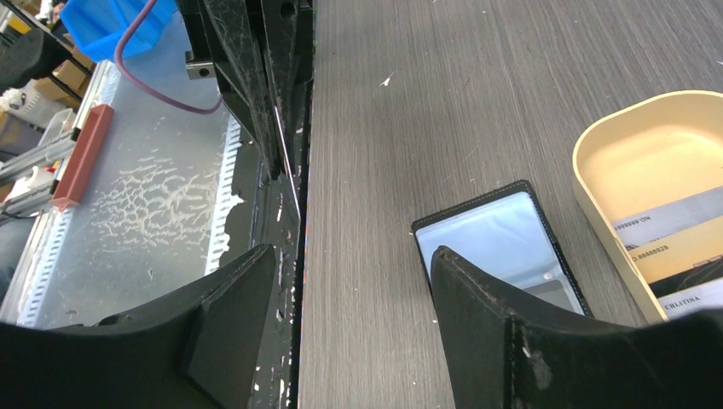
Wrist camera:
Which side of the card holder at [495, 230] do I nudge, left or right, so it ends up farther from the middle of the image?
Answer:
left
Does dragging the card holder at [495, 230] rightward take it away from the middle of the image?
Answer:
yes
